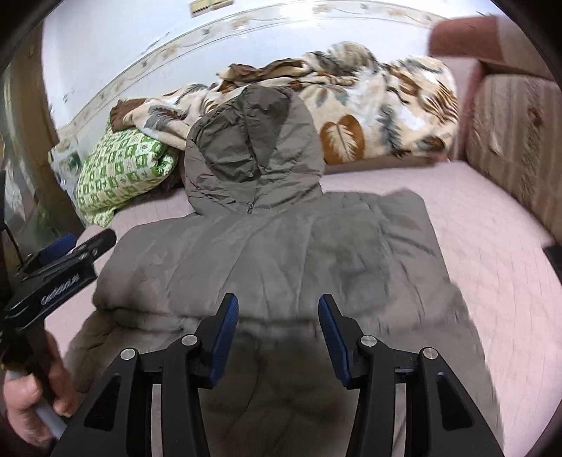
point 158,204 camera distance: 22.5 inches
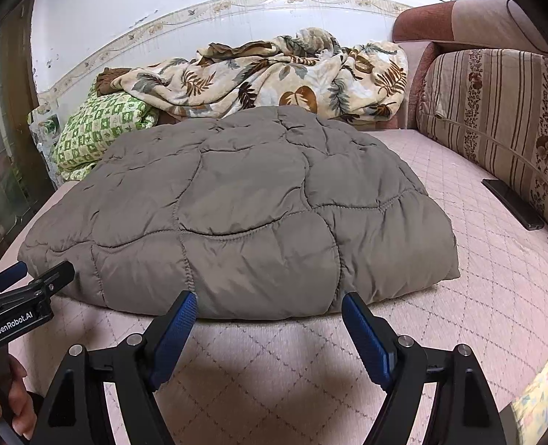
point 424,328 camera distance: 5.4 inches
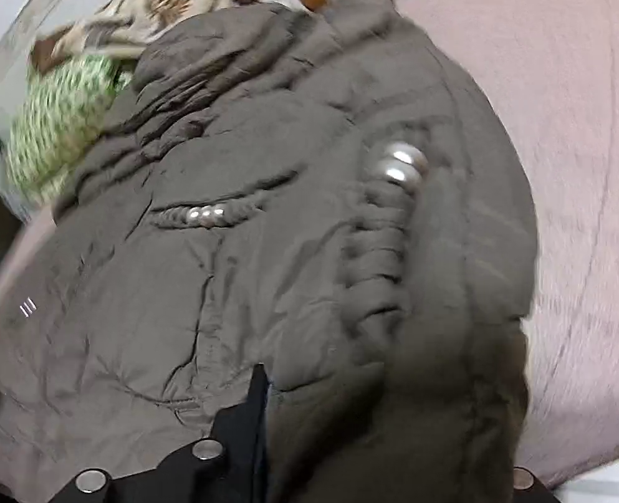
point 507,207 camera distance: 4.2 inches
